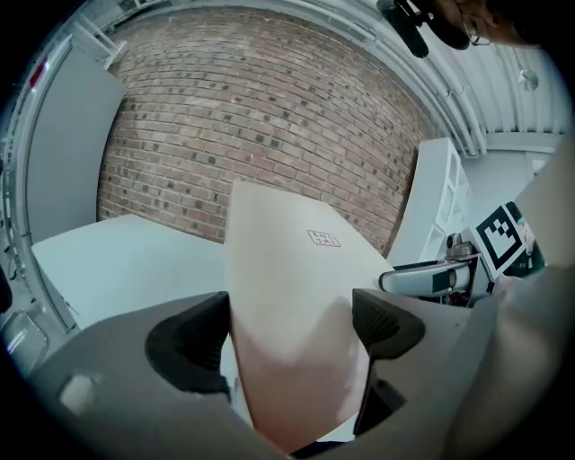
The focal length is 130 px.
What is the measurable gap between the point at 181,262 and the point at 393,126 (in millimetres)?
1502

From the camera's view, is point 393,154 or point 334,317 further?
point 393,154

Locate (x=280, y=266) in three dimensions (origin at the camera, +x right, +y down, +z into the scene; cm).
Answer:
(-0.6, 2.9, 10.0)

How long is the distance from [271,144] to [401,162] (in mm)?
972

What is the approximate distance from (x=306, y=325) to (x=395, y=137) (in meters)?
1.28

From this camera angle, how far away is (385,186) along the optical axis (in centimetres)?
82.5

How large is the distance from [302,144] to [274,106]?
0.25m

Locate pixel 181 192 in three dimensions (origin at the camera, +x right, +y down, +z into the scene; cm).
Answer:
(-54.7, -17.9, 57.8)

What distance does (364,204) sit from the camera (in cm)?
81.5

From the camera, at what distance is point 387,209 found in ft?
2.88

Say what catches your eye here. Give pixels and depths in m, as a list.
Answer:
- brick wall (269, 118): 0.577 m

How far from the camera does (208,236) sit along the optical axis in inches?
26.08

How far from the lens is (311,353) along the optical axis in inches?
2.35

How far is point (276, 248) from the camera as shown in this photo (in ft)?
0.35

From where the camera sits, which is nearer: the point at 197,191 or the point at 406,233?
the point at 197,191

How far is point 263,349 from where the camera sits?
61 mm

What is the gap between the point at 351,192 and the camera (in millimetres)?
775

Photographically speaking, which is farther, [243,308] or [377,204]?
[377,204]
